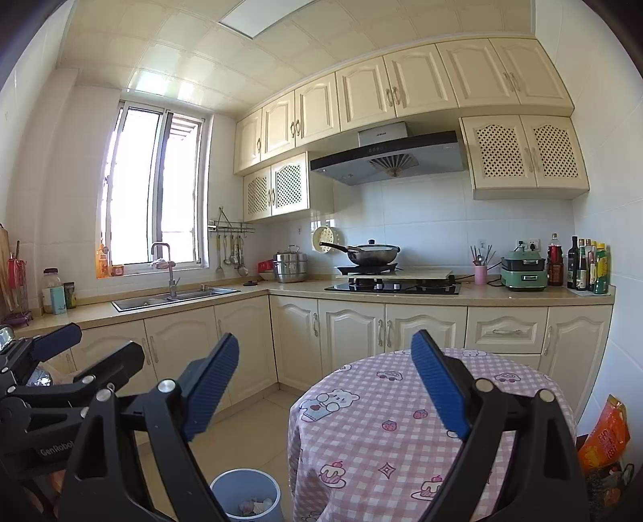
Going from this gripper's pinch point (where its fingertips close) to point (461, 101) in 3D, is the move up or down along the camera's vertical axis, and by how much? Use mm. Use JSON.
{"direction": "up", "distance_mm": 934}

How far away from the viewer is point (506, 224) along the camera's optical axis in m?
1.24

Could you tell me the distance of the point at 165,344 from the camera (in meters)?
1.01

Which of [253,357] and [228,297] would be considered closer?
[228,297]

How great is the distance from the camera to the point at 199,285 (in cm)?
173.6

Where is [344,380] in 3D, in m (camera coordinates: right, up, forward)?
(0.047, -0.267, 0.547)

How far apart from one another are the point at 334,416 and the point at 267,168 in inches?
77.12

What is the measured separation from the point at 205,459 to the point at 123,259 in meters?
1.41

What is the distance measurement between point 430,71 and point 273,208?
153.4 cm

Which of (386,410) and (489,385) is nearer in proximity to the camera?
(489,385)

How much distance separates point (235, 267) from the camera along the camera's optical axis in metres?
2.06

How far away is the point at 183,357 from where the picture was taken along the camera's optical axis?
1085 millimetres

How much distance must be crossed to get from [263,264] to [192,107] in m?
1.61

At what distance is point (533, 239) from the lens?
1.13m

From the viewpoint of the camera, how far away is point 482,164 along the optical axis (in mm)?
1050

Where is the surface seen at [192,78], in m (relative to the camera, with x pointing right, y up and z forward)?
(-0.969, 1.402, 1.218)

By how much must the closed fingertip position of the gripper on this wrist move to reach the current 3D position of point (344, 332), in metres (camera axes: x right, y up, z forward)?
(0.107, -0.314, 1.194)

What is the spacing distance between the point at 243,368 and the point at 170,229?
1.23m

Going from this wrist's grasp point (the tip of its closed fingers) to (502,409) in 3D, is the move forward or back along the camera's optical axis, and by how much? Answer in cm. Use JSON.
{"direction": "back", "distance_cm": 7.1}

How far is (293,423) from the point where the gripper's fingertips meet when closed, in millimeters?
435

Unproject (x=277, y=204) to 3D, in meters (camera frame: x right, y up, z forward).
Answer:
(-0.372, 0.511, 1.899)

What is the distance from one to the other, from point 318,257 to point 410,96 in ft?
4.68

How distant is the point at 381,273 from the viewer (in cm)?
143.3

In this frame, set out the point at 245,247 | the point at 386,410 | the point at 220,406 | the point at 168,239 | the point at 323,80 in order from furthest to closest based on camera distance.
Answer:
the point at 245,247
the point at 168,239
the point at 323,80
the point at 220,406
the point at 386,410

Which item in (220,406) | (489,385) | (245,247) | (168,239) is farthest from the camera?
(245,247)

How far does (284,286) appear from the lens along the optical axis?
1763mm

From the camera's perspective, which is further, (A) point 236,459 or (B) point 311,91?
(B) point 311,91
